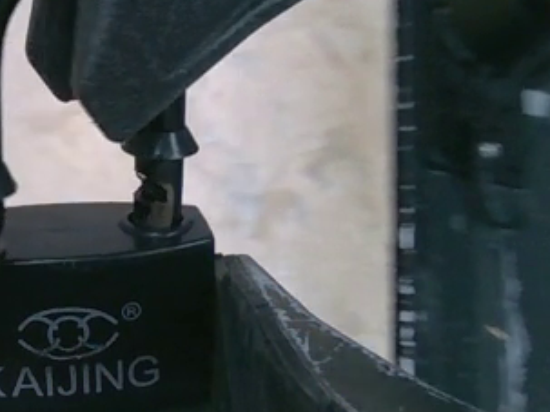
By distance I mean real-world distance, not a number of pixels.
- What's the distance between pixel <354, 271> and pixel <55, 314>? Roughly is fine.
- 31 centimeters
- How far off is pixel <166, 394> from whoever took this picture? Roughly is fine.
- 13 centimeters
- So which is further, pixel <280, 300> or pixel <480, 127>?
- Pixel <480, 127>
